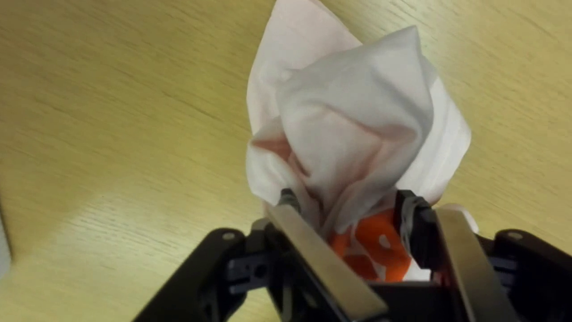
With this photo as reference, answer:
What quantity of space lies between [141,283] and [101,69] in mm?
185

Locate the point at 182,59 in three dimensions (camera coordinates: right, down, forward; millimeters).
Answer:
(-72, -70, 224)

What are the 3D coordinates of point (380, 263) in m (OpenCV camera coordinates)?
(0.046, 0.050, 0.164)

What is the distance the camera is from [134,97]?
23.2cm

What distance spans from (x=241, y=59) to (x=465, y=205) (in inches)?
8.59

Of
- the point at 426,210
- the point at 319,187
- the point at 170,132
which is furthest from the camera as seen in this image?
the point at 170,132

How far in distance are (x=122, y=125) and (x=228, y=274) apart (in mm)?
179

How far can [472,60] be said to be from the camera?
0.763ft

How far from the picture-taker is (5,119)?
0.766 ft

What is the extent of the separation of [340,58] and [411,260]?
0.350 feet

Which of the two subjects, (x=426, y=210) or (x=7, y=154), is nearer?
(x=426, y=210)

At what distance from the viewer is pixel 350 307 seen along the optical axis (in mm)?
72

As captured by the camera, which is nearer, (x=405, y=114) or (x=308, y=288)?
(x=308, y=288)

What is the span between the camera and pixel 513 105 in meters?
0.246

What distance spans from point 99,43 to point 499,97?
28.5cm

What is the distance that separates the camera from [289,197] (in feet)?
0.494

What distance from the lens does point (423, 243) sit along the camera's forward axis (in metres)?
0.142

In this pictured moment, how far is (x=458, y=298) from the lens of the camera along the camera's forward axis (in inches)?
3.34

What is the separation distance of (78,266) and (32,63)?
0.169 m

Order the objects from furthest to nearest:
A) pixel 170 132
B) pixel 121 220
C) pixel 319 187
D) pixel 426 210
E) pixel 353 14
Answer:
1. pixel 121 220
2. pixel 170 132
3. pixel 353 14
4. pixel 319 187
5. pixel 426 210

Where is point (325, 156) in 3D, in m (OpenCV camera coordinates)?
(0.019, -0.003, 0.165)

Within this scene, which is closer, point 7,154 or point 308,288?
point 308,288

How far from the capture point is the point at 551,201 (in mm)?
280
